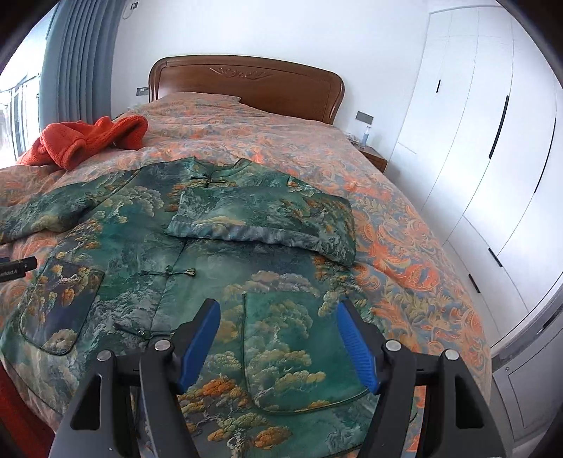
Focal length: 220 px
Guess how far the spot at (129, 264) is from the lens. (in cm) Around 24.5 centimetres
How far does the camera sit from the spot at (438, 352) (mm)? Around 235 millimetres
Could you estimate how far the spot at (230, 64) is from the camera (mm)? Around 1333 millimetres
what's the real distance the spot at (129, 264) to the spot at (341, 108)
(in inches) Around 82.2 inches
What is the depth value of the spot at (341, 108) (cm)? Around 167.6 centimetres
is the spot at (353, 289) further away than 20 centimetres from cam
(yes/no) Yes
